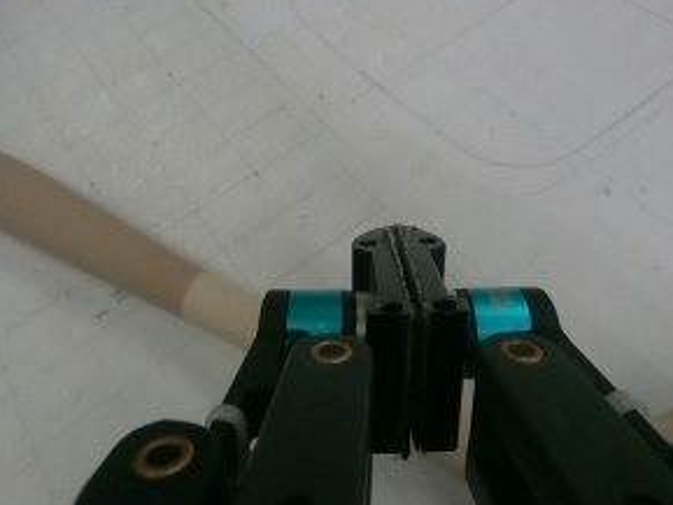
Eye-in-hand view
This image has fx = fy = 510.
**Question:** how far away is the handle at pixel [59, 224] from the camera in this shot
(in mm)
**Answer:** 158

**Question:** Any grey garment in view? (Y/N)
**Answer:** N

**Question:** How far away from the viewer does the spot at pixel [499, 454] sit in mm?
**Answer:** 65

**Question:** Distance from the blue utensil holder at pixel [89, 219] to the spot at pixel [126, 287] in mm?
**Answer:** Not found

